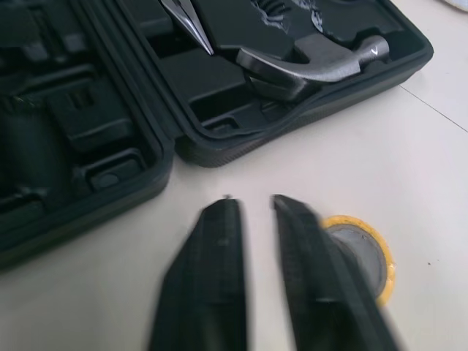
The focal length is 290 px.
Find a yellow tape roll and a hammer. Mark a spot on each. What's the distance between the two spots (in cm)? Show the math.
Yellow tape roll: at (362, 249), depth: about 14.2 cm
Hammer: at (307, 66), depth: about 16.4 cm
Gap in the image plane: about 10.2 cm
Depth gap = 16.4 - 14.2 = 2.2 cm
Distance = sqrt(gap in the image plane^2 + depth gap^2) = sqrt(10.2^2 + 2.2^2) = 10.4 cm
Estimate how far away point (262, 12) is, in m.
0.182
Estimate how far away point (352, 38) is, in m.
0.186
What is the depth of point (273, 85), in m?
0.165
